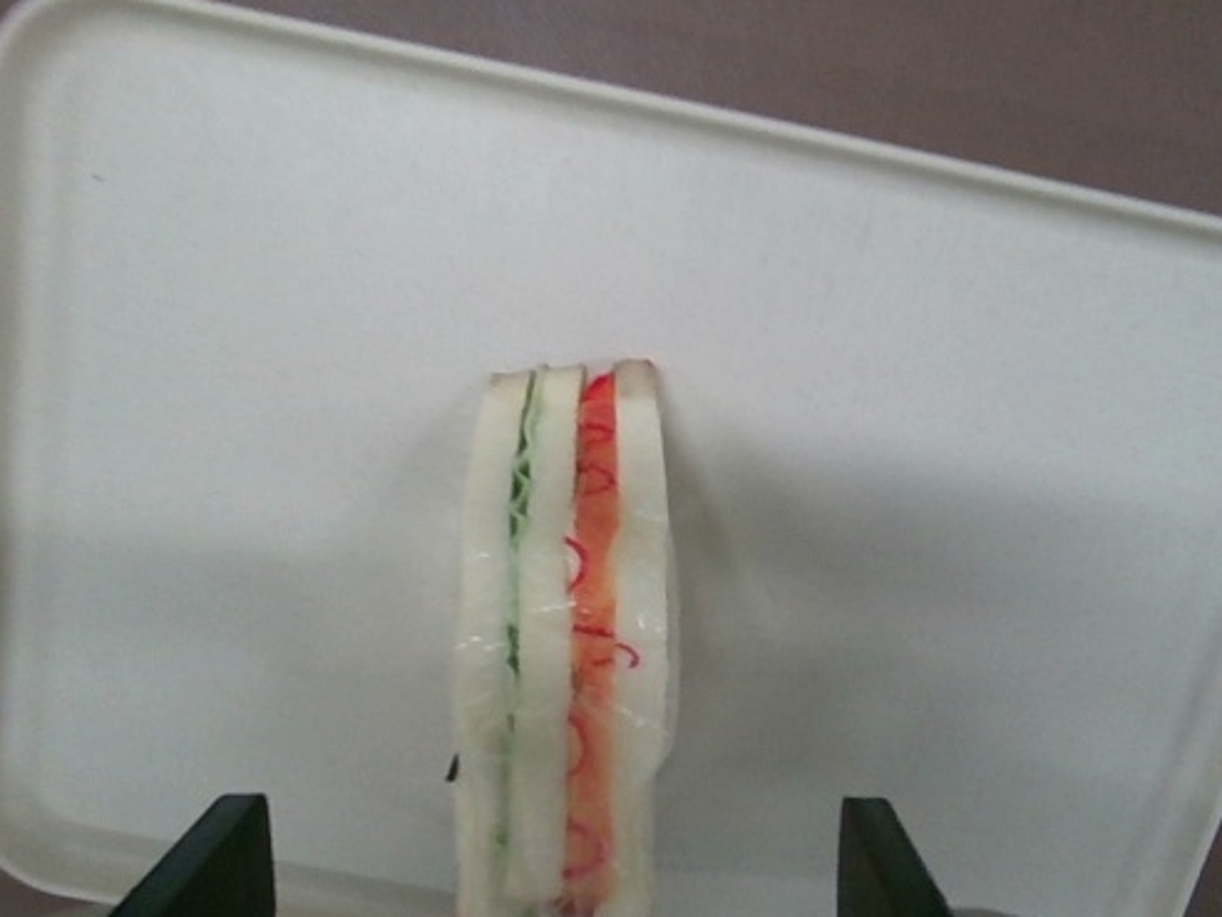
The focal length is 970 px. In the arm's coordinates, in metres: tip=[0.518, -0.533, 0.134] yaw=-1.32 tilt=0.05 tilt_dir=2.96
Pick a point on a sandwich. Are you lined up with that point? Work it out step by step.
Sandwich: pixel (567, 714)
Spot straight below the gripper: (581, 702)
Gap right in the picture ≈ -0.003 m
Gap up in the picture ≈ -0.002 m
Picture right, in the arm's axes = (cos(yaw), sin(yaw)) = (cos(-1.32), sin(-1.32)) = (0.248, -0.969)
Picture up, in the arm's axes = (-sin(yaw), cos(yaw)) = (0.969, 0.248)
Move = gap right × picture right + gap up × picture up = -0.003 × (0.248, -0.969) + (-0.002) × (0.969, 0.248) = (-0.003, 0.002) m
Goal = tip + move = (0.518, -0.533) + (-0.003, 0.002) = (0.515, -0.531) m
Distance to move = √((-0.003)² + 0.002²) = 0.004 m
Lined up (within 0.02 m)? 0.004 < 0.02, so yes
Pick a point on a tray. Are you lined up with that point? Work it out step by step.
Tray: pixel (1027, 438)
Spot straight below the gripper: (581, 702)
Gap right in the picture ≈ 0.122 m
Gap up in the picture ≈ 0.044 m
Picture right, in the arm's axes = (cos(yaw), sin(yaw)) = (cos(-1.32), sin(-1.32)) = (0.248, -0.969)
Picture up, in the arm's axes = (-sin(yaw), cos(yaw)) = (0.969, 0.248)
Move = gap right × picture right + gap up × picture up = 0.122 × (0.248, -0.969) + 0.044 × (0.969, 0.248) = (0.073, -0.107) m
Goal = tip + move = (0.518, -0.533) + (0.073, -0.107) = (0.591, -0.640) m
Distance to move = √(0.073² + (-0.107)²) = 0.130 m
Lined up (within 0.02 m)? 0.130 ≥ 0.02, so no
